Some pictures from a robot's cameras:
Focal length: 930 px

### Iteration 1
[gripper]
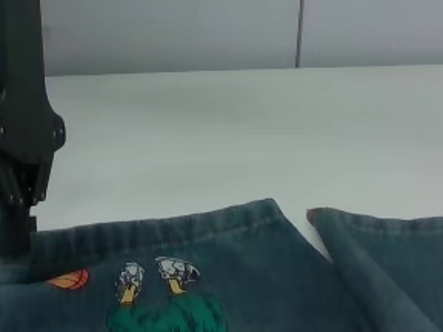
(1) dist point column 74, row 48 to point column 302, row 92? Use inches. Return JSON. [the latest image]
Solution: {"estimate_in": 7.9}
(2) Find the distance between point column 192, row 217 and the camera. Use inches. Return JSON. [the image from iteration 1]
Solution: {"estimate_in": 22.2}

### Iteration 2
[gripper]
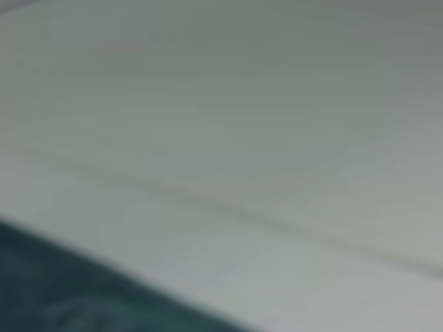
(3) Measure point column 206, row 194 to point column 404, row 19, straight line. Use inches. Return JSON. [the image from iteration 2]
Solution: {"estimate_in": 17.2}

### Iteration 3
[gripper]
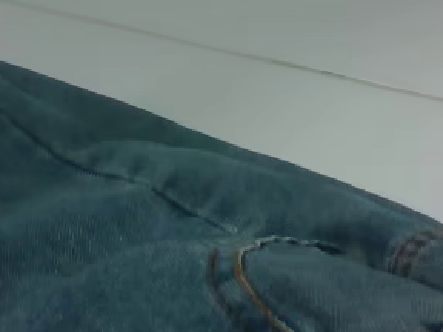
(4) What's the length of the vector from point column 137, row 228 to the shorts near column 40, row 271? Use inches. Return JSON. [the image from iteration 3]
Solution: {"estimate_in": 1.8}
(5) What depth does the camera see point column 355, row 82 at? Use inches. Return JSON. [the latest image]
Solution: {"estimate_in": 19.5}
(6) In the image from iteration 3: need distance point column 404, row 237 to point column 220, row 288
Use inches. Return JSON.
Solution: {"estimate_in": 2.7}
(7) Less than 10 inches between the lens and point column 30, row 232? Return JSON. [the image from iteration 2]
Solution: {"estimate": false}
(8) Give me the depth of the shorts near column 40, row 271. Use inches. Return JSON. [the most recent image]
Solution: {"estimate_in": 12.4}
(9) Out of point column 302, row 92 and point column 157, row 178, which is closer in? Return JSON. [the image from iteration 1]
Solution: {"estimate": "point column 157, row 178"}
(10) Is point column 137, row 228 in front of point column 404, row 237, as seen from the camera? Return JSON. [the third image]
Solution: {"estimate": false}
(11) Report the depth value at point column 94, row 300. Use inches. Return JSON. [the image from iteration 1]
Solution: {"estimate_in": 19.1}
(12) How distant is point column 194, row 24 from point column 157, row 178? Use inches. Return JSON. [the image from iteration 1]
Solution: {"estimate_in": 9.0}
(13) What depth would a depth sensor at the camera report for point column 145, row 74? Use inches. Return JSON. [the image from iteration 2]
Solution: {"estimate_in": 33.8}
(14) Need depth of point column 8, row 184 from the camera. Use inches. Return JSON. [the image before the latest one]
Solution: {"estimate_in": 25.5}
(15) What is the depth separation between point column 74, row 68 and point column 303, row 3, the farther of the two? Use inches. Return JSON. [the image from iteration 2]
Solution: {"estimate_in": 6.5}
